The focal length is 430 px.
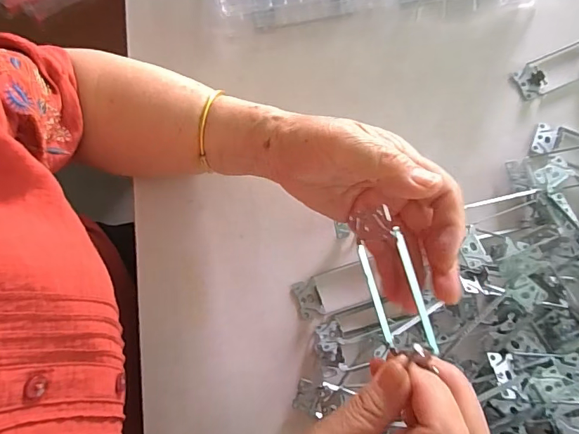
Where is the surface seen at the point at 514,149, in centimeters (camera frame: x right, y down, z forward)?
(21.2, -6.3, 40.7)

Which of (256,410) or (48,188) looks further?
(256,410)

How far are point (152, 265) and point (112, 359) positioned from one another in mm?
108

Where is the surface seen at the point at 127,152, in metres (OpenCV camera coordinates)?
(-0.139, -0.055, 0.365)

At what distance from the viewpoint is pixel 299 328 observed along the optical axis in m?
0.375

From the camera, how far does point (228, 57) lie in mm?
439

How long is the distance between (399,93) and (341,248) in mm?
163

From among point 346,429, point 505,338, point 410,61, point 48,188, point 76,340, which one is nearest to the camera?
point 346,429

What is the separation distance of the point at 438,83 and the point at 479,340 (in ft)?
0.796

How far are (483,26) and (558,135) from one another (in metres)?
0.133

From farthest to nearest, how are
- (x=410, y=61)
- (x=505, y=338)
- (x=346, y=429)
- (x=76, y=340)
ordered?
(x=410, y=61), (x=505, y=338), (x=76, y=340), (x=346, y=429)

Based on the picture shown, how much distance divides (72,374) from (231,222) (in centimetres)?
18.3

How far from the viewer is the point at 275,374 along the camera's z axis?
14.32 inches

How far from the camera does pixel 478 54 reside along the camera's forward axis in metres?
0.431

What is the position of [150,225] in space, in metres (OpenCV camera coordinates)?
(-0.128, 0.008, 0.392)

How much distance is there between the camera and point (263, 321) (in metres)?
0.377

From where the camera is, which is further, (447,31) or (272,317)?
(447,31)

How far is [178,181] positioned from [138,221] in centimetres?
5.2

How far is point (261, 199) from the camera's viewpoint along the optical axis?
40.0 centimetres

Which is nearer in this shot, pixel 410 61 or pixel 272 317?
pixel 272 317

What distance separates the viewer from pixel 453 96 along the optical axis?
42.0 cm

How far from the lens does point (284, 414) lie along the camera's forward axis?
1.159 feet

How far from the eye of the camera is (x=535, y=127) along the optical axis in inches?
16.26
